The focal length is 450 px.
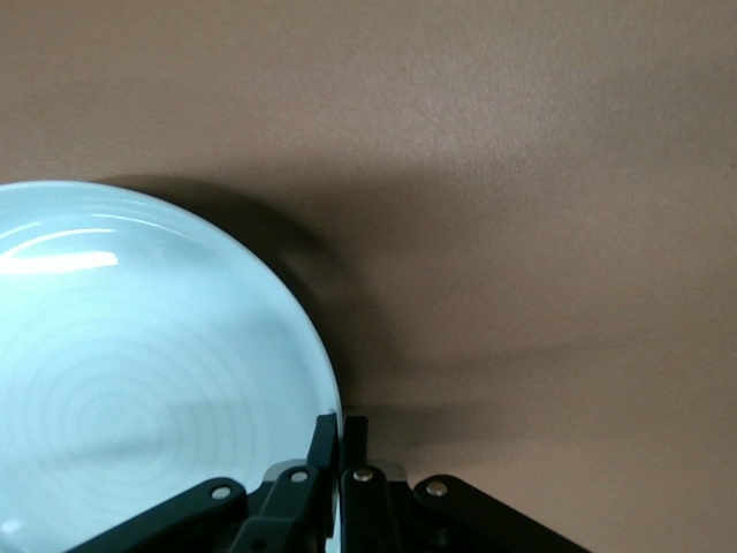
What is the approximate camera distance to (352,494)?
10.9 cm

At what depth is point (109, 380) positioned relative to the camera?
0.158m

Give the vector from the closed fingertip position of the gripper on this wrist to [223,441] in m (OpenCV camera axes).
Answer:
(-0.044, 0.001, 0.001)

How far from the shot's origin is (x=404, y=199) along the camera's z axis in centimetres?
14.7

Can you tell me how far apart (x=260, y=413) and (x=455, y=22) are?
14.5 cm

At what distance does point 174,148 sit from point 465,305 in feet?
0.363

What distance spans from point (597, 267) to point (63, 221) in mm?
175

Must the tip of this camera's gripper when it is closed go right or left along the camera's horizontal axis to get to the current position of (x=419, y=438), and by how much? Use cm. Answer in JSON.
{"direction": "right", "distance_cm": 2.9}

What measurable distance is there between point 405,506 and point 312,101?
0.394 ft

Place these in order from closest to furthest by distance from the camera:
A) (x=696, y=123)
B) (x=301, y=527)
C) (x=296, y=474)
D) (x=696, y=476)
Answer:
(x=301, y=527) < (x=296, y=474) < (x=696, y=123) < (x=696, y=476)

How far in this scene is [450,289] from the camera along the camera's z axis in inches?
6.04

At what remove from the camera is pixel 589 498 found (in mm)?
170

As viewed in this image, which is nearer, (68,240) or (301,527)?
(301,527)

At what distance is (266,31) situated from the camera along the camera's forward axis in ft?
0.449

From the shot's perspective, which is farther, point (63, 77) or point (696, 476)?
point (696, 476)

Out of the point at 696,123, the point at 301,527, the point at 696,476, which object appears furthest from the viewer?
the point at 696,476

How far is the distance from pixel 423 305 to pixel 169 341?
8.9 centimetres

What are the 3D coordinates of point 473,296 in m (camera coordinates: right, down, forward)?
(0.035, 0.006, 0.154)

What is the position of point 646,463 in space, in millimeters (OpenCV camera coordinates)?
(104, 70, 166)

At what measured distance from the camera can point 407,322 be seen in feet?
0.513

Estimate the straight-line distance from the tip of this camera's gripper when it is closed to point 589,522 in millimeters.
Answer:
102

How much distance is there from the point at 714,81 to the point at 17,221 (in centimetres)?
22.1

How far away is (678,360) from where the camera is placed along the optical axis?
157 mm

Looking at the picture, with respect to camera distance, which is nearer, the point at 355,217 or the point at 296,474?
the point at 296,474

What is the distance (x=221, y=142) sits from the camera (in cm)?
14.4

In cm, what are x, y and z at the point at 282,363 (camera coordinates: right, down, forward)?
(-3.1, 3.0, 15.7)

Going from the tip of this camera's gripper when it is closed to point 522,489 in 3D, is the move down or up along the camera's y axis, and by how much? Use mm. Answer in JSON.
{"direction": "down", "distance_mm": 21}
